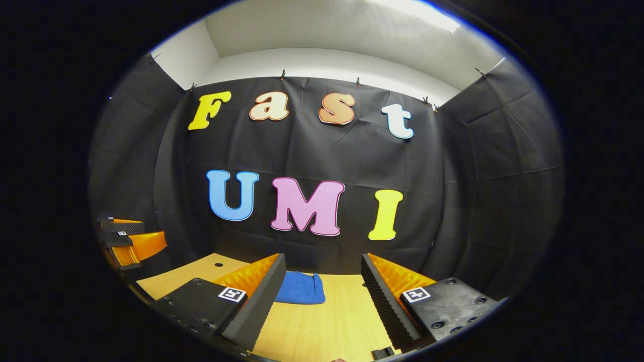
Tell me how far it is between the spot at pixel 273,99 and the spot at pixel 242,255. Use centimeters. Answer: 110.1 centimeters
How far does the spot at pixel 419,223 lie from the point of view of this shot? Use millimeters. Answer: 786 millimeters
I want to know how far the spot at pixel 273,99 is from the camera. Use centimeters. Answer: 80.3 centimeters
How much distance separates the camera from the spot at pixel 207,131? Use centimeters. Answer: 76.3 centimeters
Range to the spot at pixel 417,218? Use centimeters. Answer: 78.4 centimeters
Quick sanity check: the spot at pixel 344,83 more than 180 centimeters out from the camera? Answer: No
